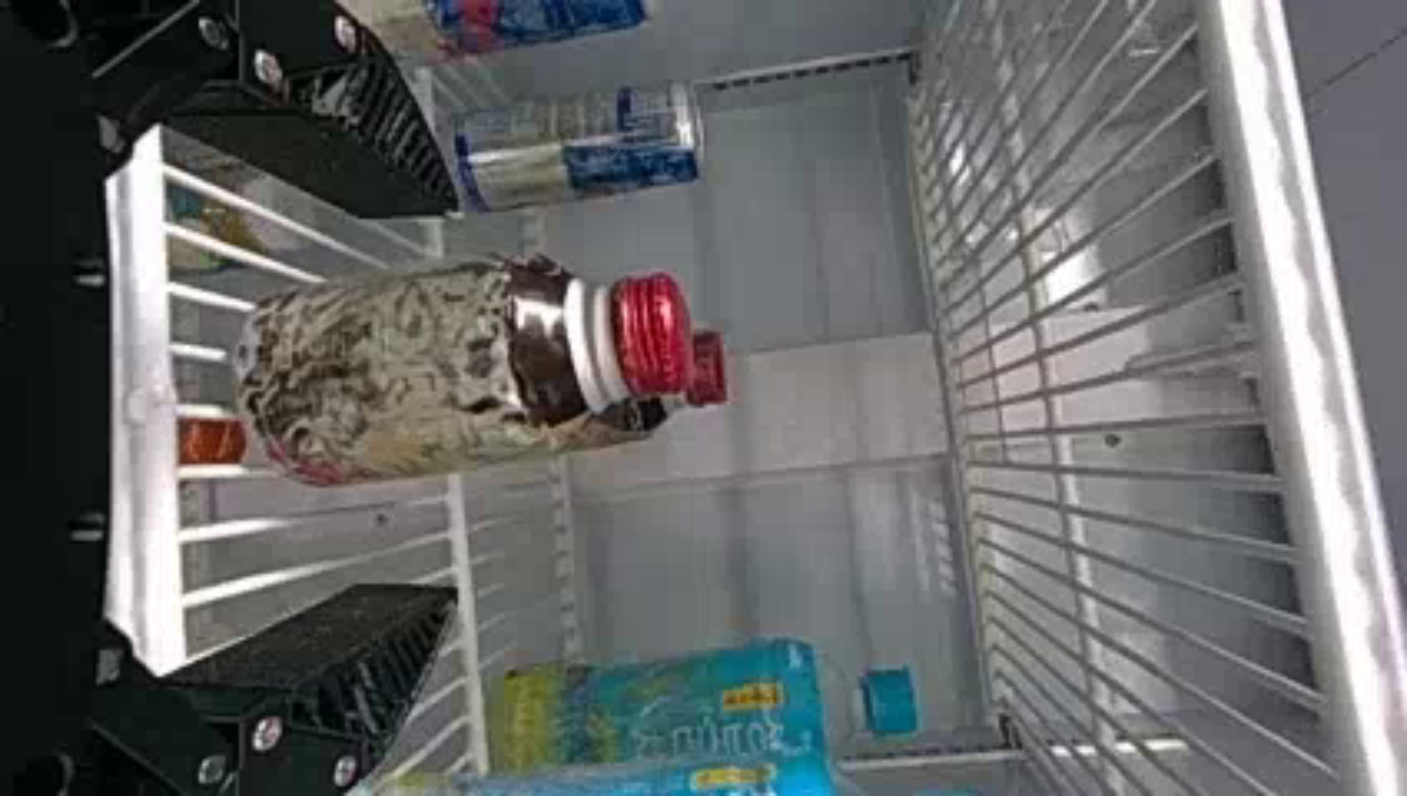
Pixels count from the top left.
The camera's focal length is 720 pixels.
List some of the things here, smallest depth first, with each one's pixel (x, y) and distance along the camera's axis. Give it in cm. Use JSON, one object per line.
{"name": "brown bottle with red cap", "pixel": [466, 366], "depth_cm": 20.1}
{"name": "white wire rack", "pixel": [1176, 548], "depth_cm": 48.3}

